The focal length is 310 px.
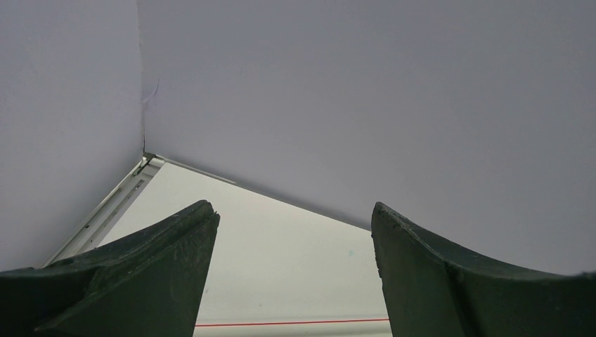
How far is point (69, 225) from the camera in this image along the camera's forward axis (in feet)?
1.60

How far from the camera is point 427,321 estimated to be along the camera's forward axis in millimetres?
78

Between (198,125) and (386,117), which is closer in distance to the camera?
(386,117)

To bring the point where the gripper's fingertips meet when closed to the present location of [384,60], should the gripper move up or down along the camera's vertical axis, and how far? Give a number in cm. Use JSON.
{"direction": "up", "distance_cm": 18.3}

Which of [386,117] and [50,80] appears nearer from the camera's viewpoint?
[50,80]

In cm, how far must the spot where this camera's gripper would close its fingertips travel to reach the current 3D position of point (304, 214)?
52.2

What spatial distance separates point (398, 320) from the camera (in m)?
0.10

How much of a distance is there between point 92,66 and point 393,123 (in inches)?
18.15

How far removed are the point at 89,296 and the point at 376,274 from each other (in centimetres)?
60.8

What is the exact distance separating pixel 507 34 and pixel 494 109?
11.5 centimetres

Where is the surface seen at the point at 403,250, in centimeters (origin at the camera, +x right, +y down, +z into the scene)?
(3.3, 2.6, 9.9)

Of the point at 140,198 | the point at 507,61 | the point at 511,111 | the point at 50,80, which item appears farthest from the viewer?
the point at 140,198

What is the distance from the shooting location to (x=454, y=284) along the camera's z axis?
0.07 meters

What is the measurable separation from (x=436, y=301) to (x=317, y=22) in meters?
0.43

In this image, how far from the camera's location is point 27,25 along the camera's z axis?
306 mm

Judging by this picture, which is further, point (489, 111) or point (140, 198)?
point (140, 198)

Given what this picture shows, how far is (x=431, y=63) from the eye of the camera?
0.44 m

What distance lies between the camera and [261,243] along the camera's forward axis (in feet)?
1.91

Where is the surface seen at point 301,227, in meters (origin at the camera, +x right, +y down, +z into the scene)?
(-0.002, 0.115, 0.638)

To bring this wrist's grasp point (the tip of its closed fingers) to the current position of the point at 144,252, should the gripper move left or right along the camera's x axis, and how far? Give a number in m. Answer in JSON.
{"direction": "left", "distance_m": 0.040}

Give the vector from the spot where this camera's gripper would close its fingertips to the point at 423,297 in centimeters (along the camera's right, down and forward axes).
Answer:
(3.7, 1.7, -6.8)

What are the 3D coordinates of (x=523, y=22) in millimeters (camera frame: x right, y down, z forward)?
(287, -194, 391)

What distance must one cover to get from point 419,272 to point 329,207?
0.60m

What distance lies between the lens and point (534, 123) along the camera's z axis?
18.84 inches

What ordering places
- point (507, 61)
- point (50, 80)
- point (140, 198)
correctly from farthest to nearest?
1. point (140, 198)
2. point (507, 61)
3. point (50, 80)

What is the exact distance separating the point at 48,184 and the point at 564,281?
53.2 cm

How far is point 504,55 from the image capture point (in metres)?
0.42
